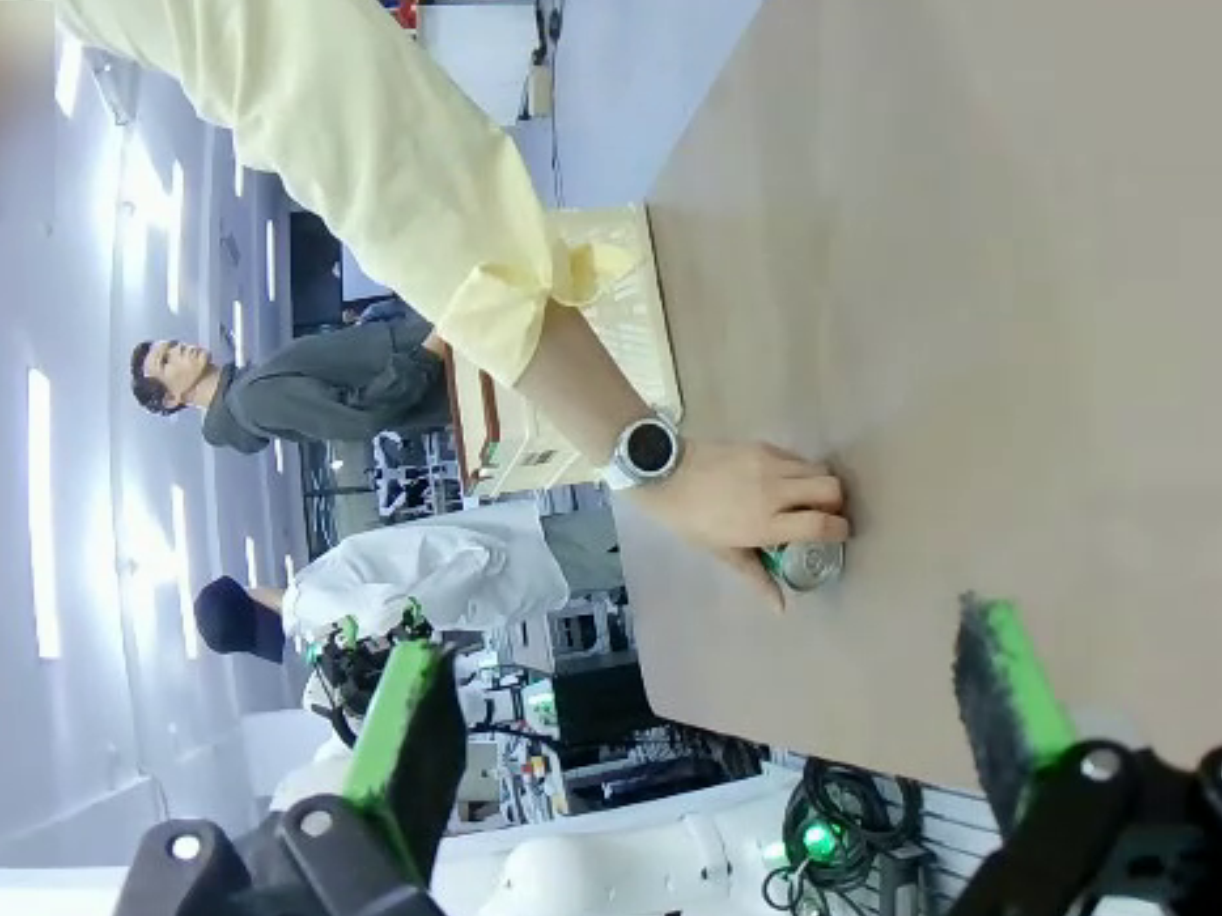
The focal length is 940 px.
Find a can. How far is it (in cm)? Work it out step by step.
Location: (804, 566)
Opposite edges: (768, 567), (841, 567)
Size in the image = 841 − 768 = 73 px
Physical size ≈ 5.7 cm
Distance from the camera = focal length × physical size / size in the image = 940 × 5.7 / 73 = 73.4 cm
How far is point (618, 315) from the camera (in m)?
0.989
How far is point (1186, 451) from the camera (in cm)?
37.2
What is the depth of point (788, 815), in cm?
101.2
